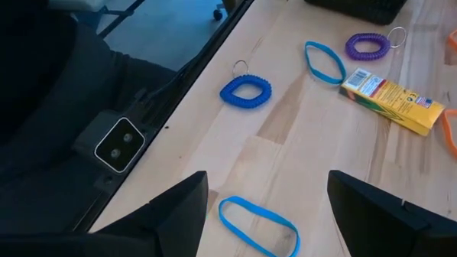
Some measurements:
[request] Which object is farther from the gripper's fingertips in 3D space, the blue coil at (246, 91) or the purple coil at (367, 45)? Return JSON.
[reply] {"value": "purple coil"}
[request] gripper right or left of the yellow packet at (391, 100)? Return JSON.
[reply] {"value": "left"}
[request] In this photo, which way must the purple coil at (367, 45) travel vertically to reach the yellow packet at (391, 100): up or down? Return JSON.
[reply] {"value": "down"}
